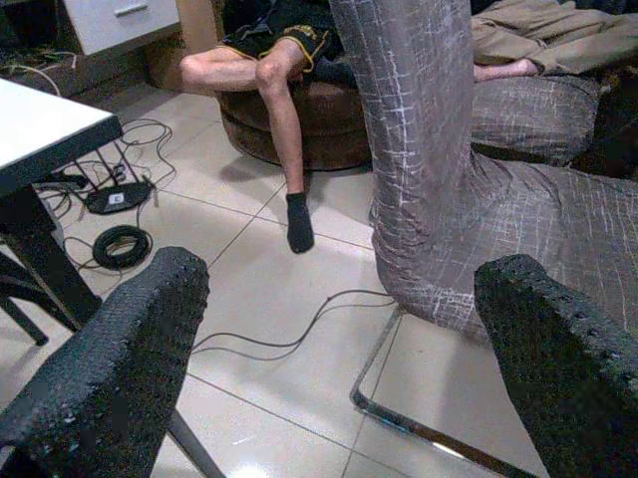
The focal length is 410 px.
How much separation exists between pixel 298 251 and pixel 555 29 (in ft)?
3.169

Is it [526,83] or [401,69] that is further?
[526,83]

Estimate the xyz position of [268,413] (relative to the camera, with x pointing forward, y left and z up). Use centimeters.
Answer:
(86.0, 9.9, -39.0)

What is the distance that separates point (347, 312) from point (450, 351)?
0.269 m

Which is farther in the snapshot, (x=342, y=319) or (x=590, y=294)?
(x=342, y=319)

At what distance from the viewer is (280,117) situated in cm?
119.8

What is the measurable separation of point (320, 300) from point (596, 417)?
1027mm

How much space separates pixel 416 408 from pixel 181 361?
0.883 meters

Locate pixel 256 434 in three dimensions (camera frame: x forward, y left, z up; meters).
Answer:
(0.830, 0.120, -0.421)

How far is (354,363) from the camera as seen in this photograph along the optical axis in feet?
3.077

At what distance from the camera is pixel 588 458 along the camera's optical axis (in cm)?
6.6

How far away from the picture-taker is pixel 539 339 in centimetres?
7.7

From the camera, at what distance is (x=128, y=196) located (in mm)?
1408

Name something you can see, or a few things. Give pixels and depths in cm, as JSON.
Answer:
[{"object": "black sock", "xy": [297, 220], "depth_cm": 123.3}]

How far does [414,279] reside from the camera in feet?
1.833

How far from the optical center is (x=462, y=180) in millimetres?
725

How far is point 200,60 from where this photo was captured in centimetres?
128.1

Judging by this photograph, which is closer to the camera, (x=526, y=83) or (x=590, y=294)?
(x=590, y=294)
